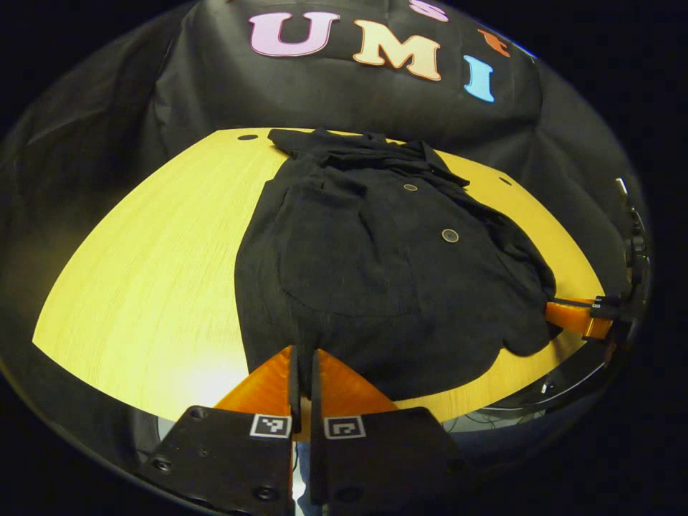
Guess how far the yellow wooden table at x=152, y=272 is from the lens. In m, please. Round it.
0.14 m from the camera.

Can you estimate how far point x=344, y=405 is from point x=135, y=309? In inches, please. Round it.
7 in

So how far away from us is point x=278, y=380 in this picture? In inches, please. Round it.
4 in or so.

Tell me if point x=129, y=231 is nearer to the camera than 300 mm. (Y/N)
Y

